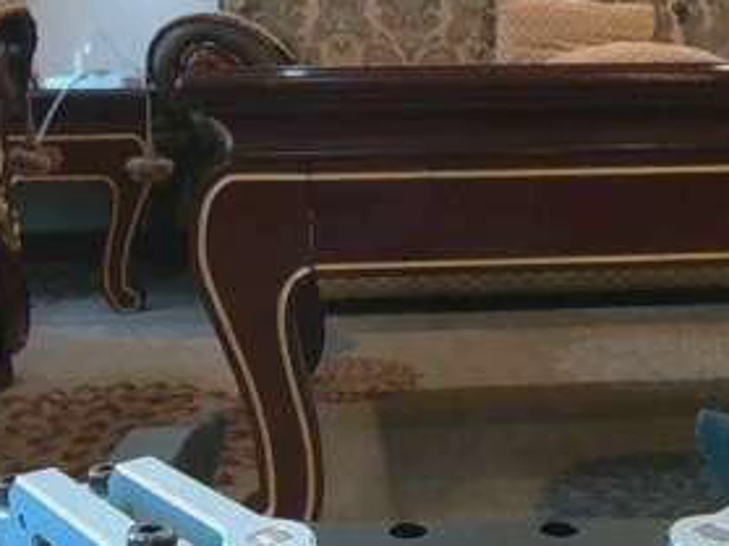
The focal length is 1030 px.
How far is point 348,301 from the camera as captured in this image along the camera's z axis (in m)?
2.237

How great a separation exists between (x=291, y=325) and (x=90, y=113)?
55.40 inches

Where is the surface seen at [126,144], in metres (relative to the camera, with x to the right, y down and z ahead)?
(-0.528, -0.287, 2.296)

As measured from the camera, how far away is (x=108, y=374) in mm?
1859

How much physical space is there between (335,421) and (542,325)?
74.5 centimetres

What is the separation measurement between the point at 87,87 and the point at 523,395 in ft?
3.992

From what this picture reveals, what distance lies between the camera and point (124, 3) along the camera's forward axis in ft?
9.960

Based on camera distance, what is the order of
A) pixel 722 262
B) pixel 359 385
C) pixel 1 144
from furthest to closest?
pixel 359 385, pixel 1 144, pixel 722 262

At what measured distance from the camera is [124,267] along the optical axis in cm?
236.2

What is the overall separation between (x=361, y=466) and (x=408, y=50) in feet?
5.005

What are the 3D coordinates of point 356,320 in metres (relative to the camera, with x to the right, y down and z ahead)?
(-0.016, 0.099, 2.255)

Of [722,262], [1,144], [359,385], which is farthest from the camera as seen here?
[359,385]

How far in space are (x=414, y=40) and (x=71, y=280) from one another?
3.663 feet

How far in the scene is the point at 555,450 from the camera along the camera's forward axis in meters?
1.421

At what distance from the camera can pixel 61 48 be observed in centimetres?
303.9

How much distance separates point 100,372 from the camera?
1880mm

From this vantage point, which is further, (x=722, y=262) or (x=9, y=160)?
(x=9, y=160)

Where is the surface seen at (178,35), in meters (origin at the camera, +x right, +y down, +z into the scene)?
(-0.394, -0.507, 2.172)

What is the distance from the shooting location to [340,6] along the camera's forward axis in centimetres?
276.7

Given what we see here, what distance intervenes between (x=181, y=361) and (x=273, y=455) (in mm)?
900

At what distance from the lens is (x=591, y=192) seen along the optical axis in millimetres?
1039

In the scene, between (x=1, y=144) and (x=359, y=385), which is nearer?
(x=1, y=144)
